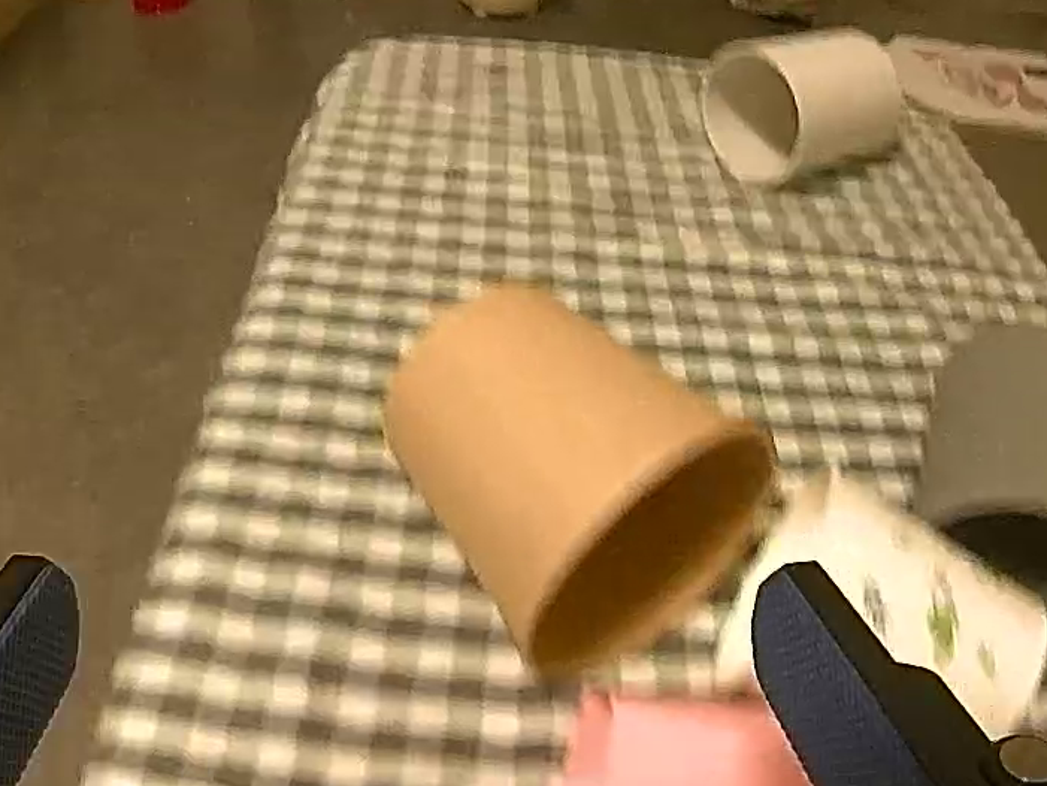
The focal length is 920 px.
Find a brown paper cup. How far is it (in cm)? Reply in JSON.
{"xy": [568, 475], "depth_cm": 21.1}
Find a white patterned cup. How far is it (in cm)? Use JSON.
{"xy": [926, 610], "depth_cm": 19.9}
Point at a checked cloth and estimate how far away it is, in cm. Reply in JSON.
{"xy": [387, 220], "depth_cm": 41.6}
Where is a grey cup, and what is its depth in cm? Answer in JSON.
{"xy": [1020, 460], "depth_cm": 22.7}
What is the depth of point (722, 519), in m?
0.258
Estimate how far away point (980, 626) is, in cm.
19.7
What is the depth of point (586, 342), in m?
0.247
